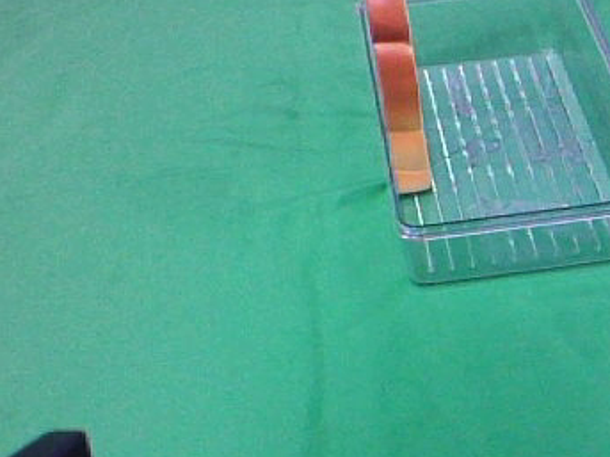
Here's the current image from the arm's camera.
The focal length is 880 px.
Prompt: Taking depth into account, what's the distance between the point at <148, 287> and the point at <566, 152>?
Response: 0.242 metres

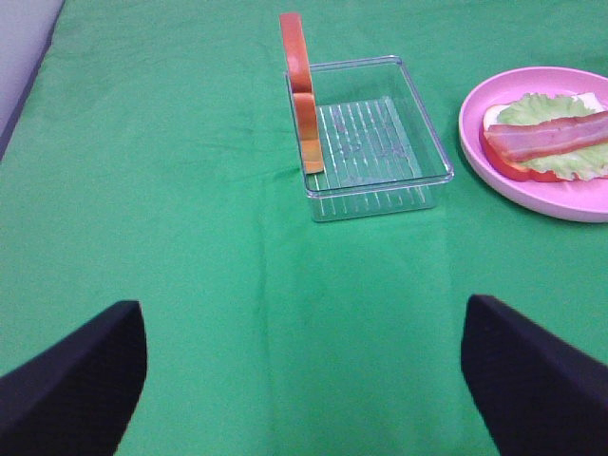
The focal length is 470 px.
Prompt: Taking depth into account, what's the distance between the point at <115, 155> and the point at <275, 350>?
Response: 0.291 metres

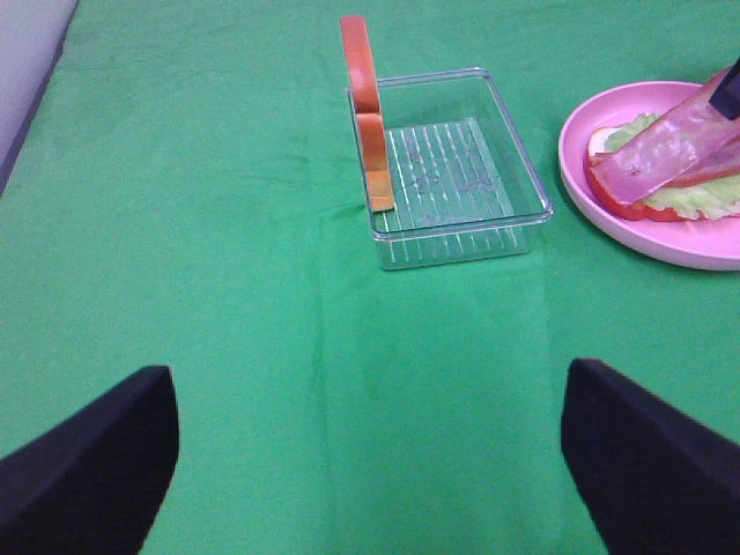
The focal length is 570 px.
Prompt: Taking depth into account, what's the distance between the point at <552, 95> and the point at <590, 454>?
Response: 0.526 metres

